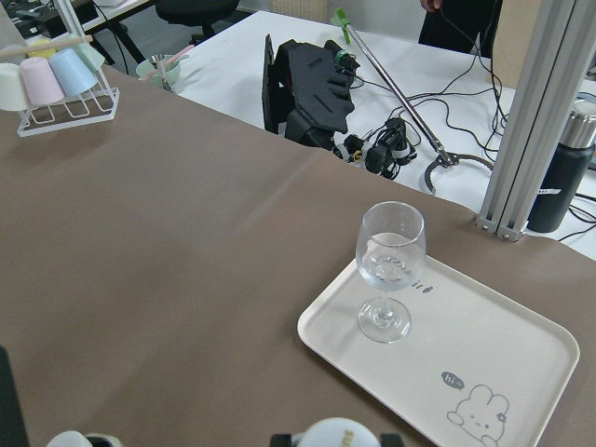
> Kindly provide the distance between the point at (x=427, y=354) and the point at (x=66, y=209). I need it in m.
0.696 m
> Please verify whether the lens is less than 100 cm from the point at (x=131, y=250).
yes
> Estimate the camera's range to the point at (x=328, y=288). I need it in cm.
62.5 cm
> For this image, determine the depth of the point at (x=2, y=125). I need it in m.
1.067 m
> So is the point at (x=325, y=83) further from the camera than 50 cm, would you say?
yes
